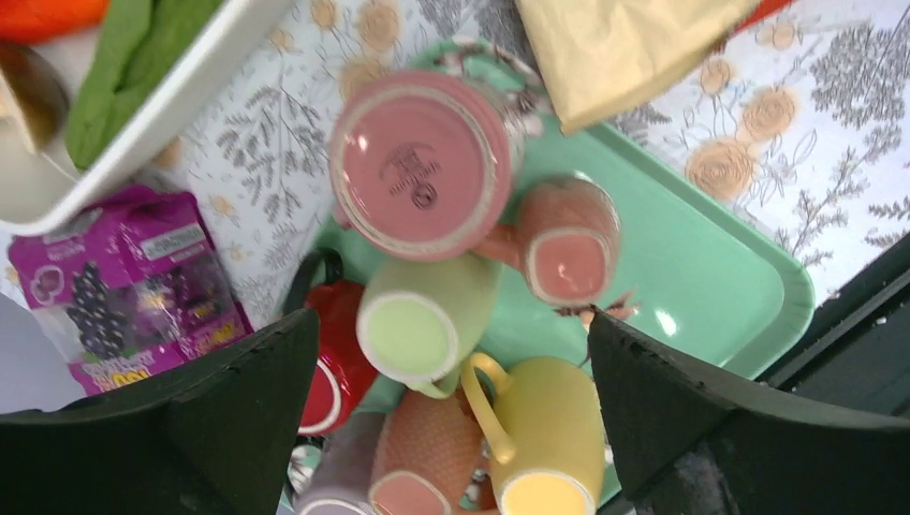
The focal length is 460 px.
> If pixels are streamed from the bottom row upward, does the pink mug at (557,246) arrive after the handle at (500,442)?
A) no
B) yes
B
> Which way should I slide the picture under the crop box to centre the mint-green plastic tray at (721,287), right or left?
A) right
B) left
B
